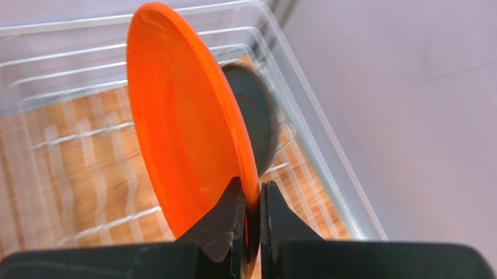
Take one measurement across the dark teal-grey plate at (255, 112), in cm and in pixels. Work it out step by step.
Actual span ~ 10.9 cm
Opposite edges: (241, 62), (274, 156)
Span in the image = sqrt((274 - 241)**2 + (156 - 62)**2) = 100 px
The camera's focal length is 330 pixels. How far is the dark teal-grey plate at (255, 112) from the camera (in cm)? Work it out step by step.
Depth = focal length * actual span / span in the image = 330 * 10.9 / 100 = 36.0 cm
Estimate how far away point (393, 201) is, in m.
0.422
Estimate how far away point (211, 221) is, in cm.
9.5
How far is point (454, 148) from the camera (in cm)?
33.6
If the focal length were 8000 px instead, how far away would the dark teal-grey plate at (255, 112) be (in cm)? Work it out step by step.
Depth = focal length * actual span / span in the image = 8000 * 10.9 / 100 = 872.0 cm
